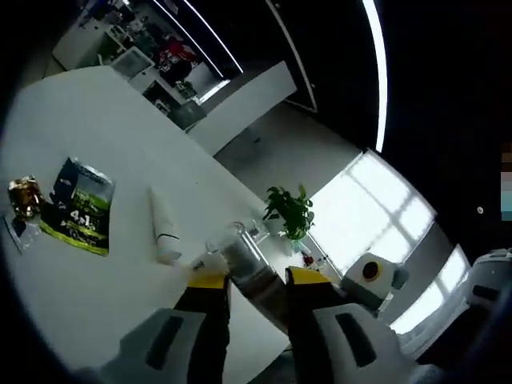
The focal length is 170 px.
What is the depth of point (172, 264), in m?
0.251
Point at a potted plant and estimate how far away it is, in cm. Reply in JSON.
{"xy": [289, 211], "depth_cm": 101.3}
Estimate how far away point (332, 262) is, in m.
2.082
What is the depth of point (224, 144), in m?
3.033
